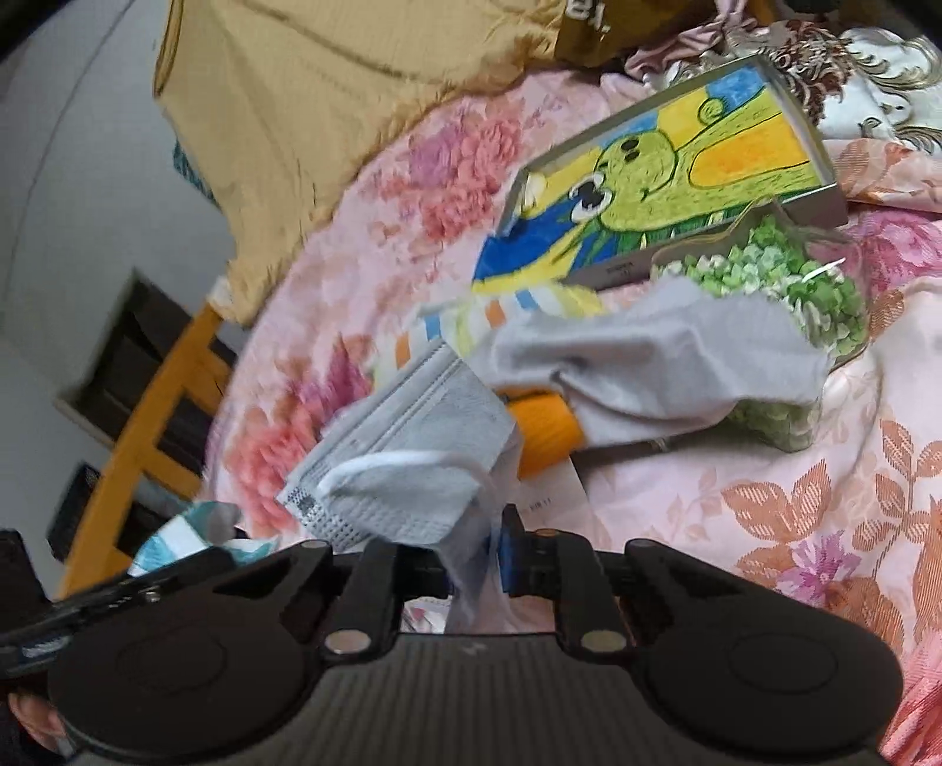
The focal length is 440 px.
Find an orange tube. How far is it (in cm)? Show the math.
Location: (541, 436)
Edges: (541, 392), (552, 465)
Span in pixels = √((552 - 541)² + (465 - 392)²) = 74 px
Real span ≈ 3.9 cm
Depth = focal length · real span / span in pixels = 440 · 3.9 / 74 = 23.2 cm
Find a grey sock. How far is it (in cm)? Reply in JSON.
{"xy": [647, 366], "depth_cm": 18.6}
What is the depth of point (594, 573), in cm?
7.8
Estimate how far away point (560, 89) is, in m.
0.59
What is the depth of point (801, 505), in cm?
17.3
